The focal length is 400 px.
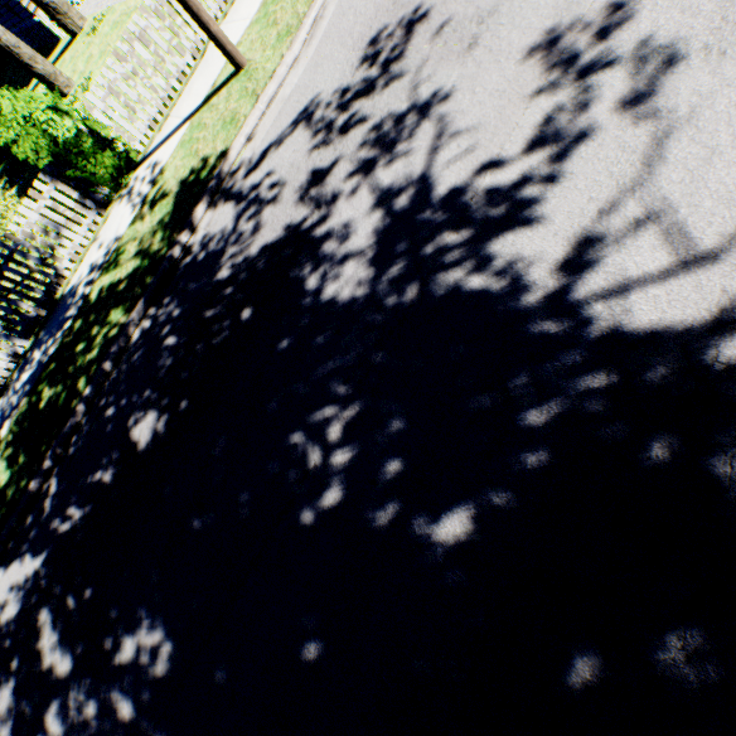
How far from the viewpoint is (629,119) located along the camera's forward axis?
3.29 m

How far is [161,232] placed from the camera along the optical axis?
22.0 feet

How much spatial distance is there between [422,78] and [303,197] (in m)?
1.95

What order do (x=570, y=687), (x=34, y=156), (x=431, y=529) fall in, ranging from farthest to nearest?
1. (x=34, y=156)
2. (x=431, y=529)
3. (x=570, y=687)

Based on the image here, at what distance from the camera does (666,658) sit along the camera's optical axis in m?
2.29

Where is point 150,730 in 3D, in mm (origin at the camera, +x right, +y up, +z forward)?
(-2097, -3483, 3865)

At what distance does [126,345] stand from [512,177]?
603 centimetres

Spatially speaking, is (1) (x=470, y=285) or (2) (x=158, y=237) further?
(2) (x=158, y=237)

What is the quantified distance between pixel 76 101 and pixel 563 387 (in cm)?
1738

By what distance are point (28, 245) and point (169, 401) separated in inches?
216

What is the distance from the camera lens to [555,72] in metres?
3.78

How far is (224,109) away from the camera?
6.89m

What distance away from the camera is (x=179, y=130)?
7643 mm

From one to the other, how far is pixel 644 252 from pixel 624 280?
0.24 meters

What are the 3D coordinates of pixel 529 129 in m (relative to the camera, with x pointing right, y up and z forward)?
(1.49, 2.20, 3.74)

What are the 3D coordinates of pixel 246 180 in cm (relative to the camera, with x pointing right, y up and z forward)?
(-186, 285, 603)

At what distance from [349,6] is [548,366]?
6.40 m

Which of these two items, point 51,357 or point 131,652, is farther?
point 51,357

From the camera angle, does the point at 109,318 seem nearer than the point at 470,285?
No

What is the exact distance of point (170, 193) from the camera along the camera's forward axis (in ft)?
22.9

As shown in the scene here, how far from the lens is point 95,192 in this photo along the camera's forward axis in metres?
7.97

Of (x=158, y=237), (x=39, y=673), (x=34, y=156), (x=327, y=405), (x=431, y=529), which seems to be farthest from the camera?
(x=34, y=156)

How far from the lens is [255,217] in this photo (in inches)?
221
